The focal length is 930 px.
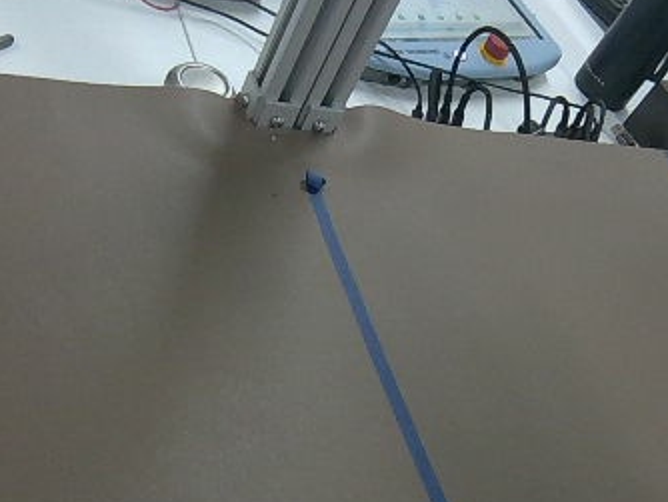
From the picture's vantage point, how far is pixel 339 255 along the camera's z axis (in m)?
0.595

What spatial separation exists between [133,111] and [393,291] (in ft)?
0.660

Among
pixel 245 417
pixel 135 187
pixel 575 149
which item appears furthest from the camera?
pixel 575 149

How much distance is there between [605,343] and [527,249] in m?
0.090

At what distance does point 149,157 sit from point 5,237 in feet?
0.372

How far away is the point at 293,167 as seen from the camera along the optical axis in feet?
2.080

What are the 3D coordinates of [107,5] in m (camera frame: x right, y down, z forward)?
(-0.199, -0.215, 0.845)

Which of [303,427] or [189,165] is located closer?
[303,427]

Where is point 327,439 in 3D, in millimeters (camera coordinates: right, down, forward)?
(-4, 101, 496)

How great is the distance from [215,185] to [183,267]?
2.98 inches

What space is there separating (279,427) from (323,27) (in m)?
0.253

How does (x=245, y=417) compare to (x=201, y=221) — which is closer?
(x=245, y=417)

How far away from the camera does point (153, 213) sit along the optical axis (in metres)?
0.555

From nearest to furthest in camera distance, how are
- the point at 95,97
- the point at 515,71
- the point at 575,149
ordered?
the point at 95,97 < the point at 575,149 < the point at 515,71

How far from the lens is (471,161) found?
2.380 ft

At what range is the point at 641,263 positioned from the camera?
28.77 inches

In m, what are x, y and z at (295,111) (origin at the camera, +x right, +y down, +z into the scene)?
(-0.026, -0.094, 0.636)

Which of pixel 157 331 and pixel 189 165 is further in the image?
pixel 189 165

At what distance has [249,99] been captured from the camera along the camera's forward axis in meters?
0.635

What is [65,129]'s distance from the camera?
0.572m

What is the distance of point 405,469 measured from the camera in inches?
19.82

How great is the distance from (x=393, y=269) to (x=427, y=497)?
16.5 centimetres

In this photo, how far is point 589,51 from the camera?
1178mm
